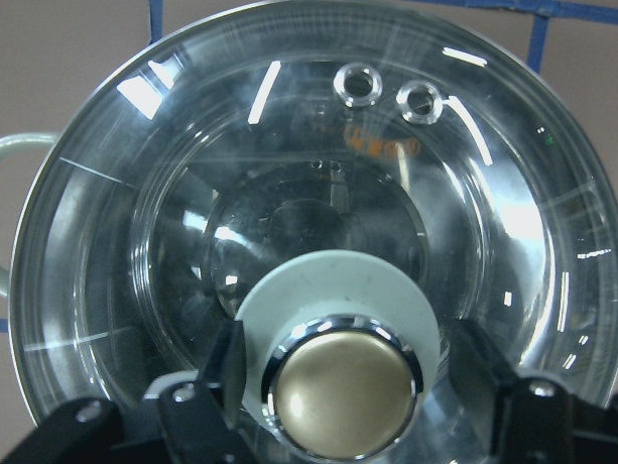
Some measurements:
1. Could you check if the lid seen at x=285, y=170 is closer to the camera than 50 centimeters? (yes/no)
Yes
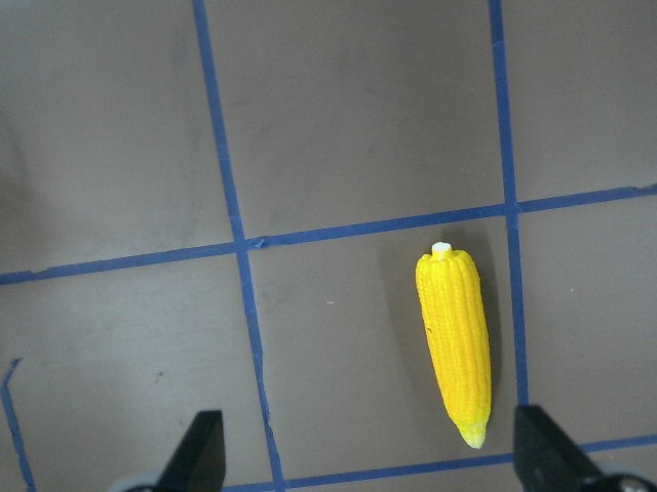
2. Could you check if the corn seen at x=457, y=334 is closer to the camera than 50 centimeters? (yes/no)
Yes
